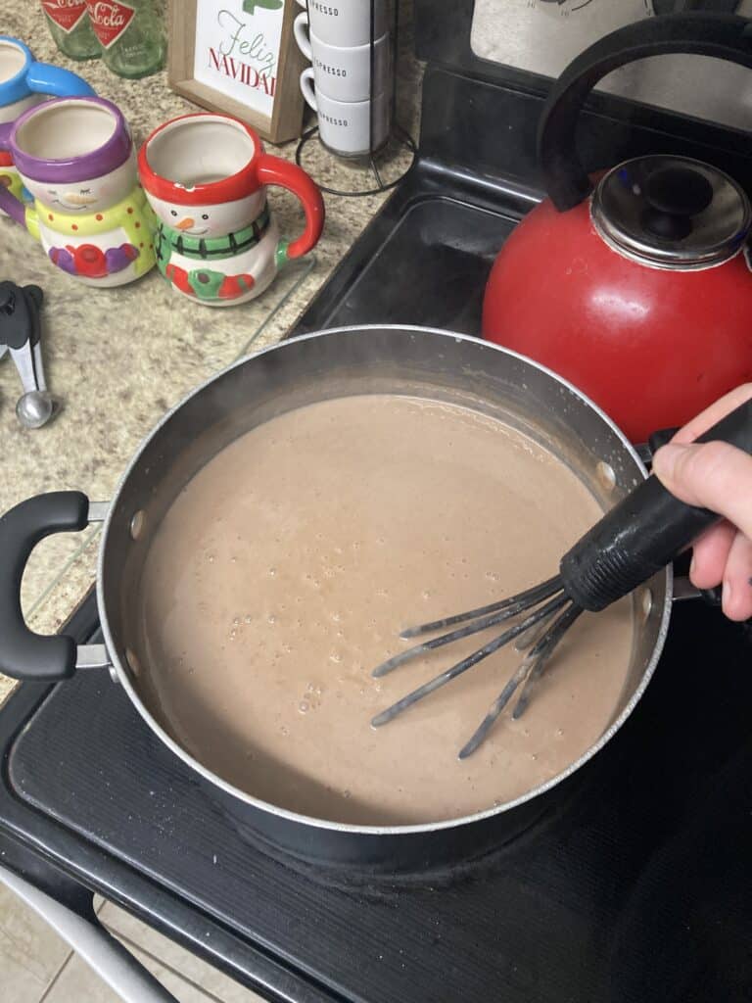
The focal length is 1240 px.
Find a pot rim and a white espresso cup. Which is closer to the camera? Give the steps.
Pot rim: pixel (308, 818), depth ≈ 60.2 cm
White espresso cup: pixel (344, 66), depth ≈ 86.3 cm
Comparison: 60.2 < 86.3
Closer to the camera: pot rim
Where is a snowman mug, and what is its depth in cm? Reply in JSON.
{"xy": [220, 208], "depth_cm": 79.9}
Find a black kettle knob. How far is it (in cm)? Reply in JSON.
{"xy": [675, 201], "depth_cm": 71.4}
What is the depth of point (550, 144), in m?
0.732
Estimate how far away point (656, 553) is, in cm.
62.7
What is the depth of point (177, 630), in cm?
77.2
